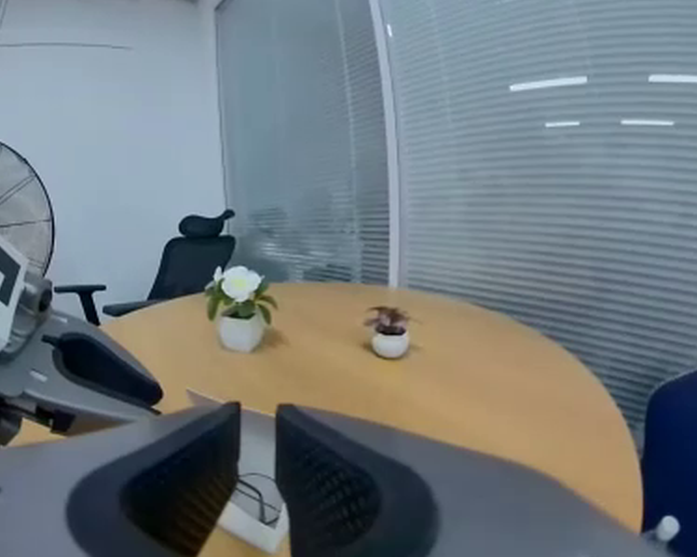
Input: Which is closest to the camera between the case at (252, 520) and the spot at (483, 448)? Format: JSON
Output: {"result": "case at (252, 520)"}
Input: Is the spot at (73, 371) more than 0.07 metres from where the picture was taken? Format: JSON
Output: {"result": true}
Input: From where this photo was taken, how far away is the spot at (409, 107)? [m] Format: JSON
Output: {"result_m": 0.786}
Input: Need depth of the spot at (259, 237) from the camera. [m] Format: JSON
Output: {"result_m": 1.385}
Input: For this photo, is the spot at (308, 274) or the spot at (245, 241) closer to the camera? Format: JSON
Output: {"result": "spot at (308, 274)"}
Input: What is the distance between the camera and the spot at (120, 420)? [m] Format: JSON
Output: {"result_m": 0.129}
